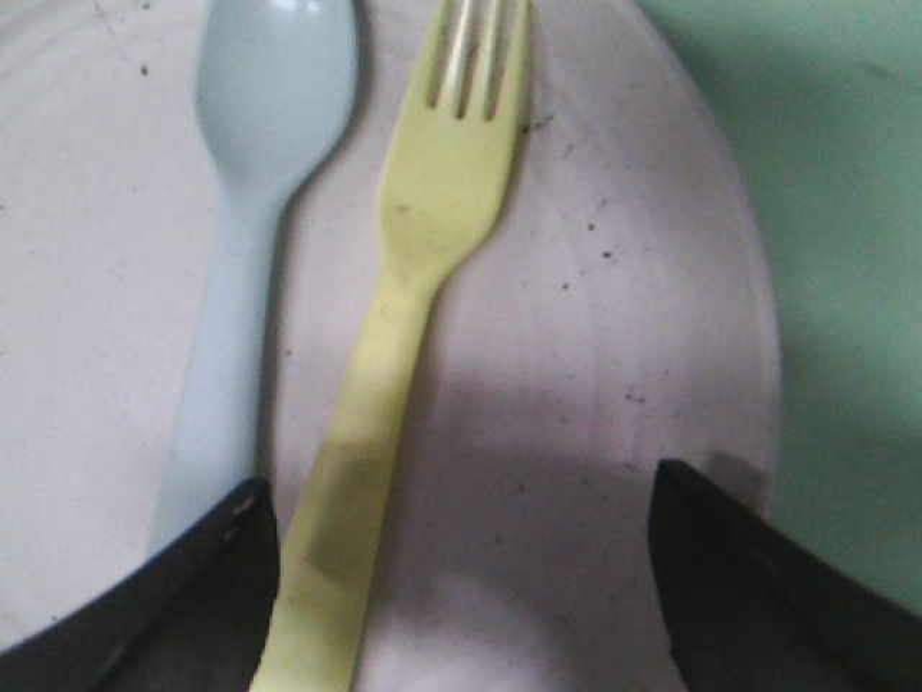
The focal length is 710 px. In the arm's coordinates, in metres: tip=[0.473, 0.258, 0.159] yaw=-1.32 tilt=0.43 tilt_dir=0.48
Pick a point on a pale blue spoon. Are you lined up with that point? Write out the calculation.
Pale blue spoon: at (280, 58)
Going straight down, the gripper lands at: (487, 496)
Offset right in the picture ~ -0.037 m
Offset up in the picture ~ 0.087 m
Picture right, in the arm's axes = (cos(yaw), sin(yaw)) = (cos(-1.32), sin(-1.32)) = (0.248, -0.969)
Picture up, in the arm's axes = (-sin(yaw), cos(yaw)) = (0.969, 0.248)
Move = offset right * picture right + offset up * picture up = -0.037 * (0.248, -0.969) + 0.087 * (0.969, 0.248) = (0.075, 0.057) m
Goal = tip + move = (0.473, 0.258) + (0.075, 0.057) = (0.548, 0.315) m
Length of the move = sqrt(0.075**2 + 0.057**2) = 0.094 m
Lined up (within 0.02 m)? 0.094 >= 0.02, so no
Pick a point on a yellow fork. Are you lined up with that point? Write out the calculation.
Yellow fork: at (453, 144)
Going straight down, the gripper lands at: (487, 496)
Offset right in the picture ~ -0.004 m
Offset up in the picture ~ 0.069 m
Picture right, in the arm's axes = (cos(yaw), sin(yaw)) = (cos(-1.32), sin(-1.32)) = (0.248, -0.969)
Picture up, in the arm's axes = (-sin(yaw), cos(yaw)) = (0.969, 0.248)
Move = offset right * picture right + offset up * picture up = -0.004 * (0.248, -0.969) + 0.069 * (0.969, 0.248) = (0.066, 0.021) m
Goal = tip + move = (0.473, 0.258) + (0.066, 0.021) = (0.539, 0.279) m
Length of the move = sqrt(0.066**2 + 0.021**2) = 0.069 m
Lined up (within 0.02 m)? 0.069 >= 0.02, so no
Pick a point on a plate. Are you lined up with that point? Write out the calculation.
Plate: at (600, 345)
Going straight down, the gripper lands at: (487, 496)
Offset right in the picture ~ 0.023 m
Offset up in the picture ~ 0.030 m
Picture right, in the arm's axes = (cos(yaw), sin(yaw)) = (cos(-1.32), sin(-1.32)) = (0.248, -0.969)
Picture up, in the arm's axes = (-sin(yaw), cos(yaw)) = (0.969, 0.248)
Move = offset right * picture right + offset up * picture up = 0.023 * (0.248, -0.969) + 0.030 * (0.969, 0.248) = (0.035, -0.015) m
Goal = tip + move = (0.473, 0.258) + (0.035, -0.015) = (0.508, 0.243) m
Length of the move = sqrt(0.035**2 + (-0.015)**2) = 0.038 m
Lined up (within 0.02 m)? 0.038 >= 0.02, so no
